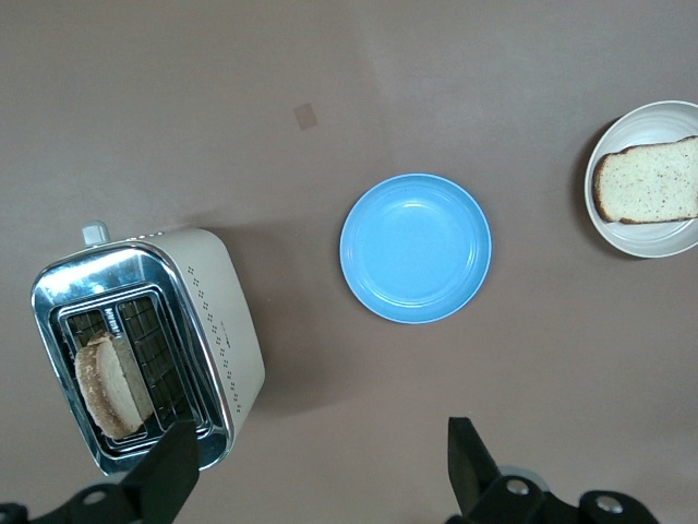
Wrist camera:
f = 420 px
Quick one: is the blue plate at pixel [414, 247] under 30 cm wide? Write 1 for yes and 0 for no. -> 1
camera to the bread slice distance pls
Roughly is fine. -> Roughly 55 cm from the viewpoint.
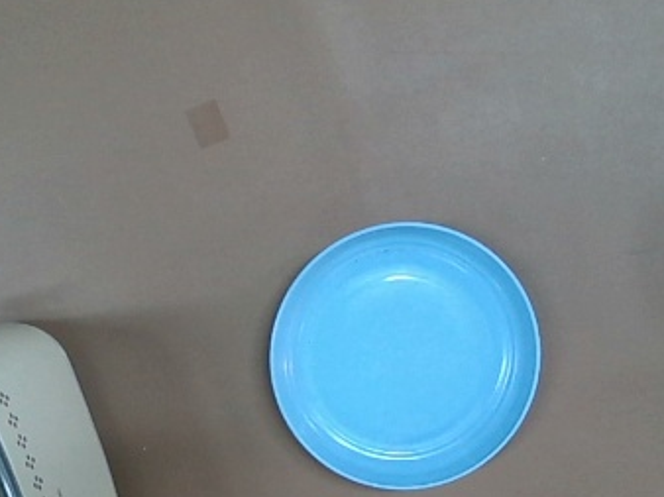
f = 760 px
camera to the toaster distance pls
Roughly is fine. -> Roughly 46 cm from the viewpoint.
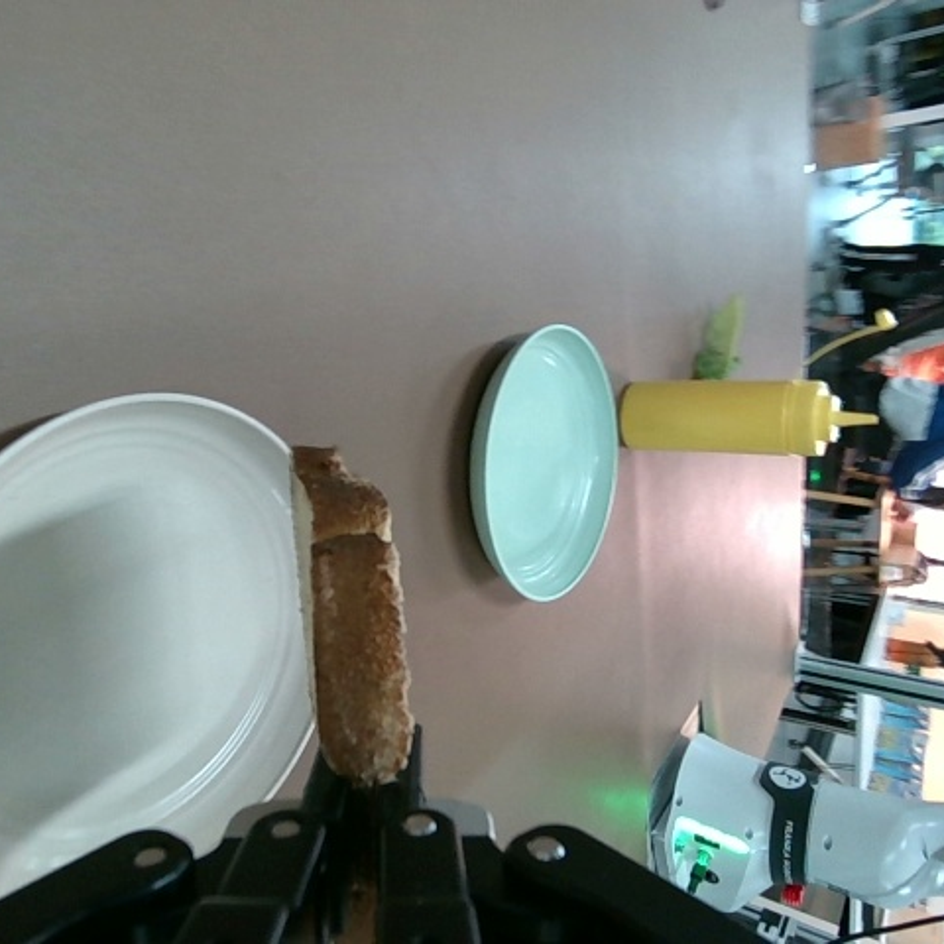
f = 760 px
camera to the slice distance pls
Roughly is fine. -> Roughly 14 cm from the viewpoint.
